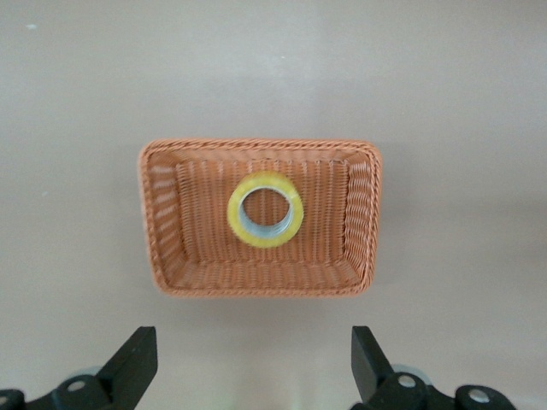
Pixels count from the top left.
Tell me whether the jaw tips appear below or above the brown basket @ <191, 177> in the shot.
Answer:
Below.
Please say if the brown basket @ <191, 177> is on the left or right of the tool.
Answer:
Left.
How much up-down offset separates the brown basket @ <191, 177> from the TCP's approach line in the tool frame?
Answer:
8.0 centimetres up.
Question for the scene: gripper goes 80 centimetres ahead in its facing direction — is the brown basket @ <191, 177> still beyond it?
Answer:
No.
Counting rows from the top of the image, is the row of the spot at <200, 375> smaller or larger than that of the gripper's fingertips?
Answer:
Larger.
